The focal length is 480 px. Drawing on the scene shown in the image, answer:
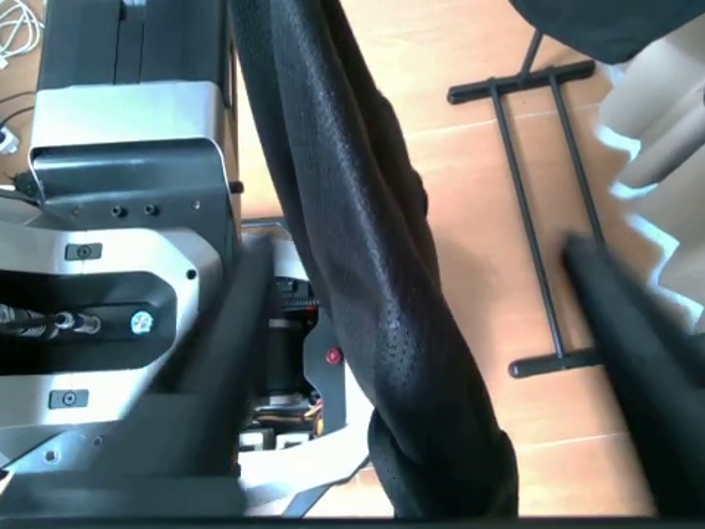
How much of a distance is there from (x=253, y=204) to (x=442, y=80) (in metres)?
0.606

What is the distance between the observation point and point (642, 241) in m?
1.118

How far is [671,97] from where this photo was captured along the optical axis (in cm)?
93.4

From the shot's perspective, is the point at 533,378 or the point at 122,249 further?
the point at 533,378

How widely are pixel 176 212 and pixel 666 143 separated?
3.430ft

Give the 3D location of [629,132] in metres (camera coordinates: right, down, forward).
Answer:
(0.685, -0.326, 1.117)

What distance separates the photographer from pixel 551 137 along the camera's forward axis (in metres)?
1.208

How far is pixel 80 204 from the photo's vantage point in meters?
0.379

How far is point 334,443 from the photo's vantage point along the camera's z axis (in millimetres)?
910

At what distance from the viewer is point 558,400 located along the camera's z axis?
3.523 feet

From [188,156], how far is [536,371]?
967 mm

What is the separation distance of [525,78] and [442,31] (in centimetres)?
26.6

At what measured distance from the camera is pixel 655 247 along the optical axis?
110.9 centimetres

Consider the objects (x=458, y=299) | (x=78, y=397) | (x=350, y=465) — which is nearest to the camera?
(x=78, y=397)

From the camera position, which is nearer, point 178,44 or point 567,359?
point 178,44

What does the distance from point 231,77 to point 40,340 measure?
245mm

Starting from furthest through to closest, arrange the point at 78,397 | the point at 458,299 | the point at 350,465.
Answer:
the point at 458,299 → the point at 350,465 → the point at 78,397

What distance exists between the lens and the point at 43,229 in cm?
35.3

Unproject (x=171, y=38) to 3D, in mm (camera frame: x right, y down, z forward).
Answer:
(-143, -178, 381)

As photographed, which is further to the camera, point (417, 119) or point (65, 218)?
point (417, 119)

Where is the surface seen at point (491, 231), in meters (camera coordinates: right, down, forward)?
(0.351, -0.083, 1.173)

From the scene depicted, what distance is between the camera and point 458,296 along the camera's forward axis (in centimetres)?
115.4

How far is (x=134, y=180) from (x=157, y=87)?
0.073 meters
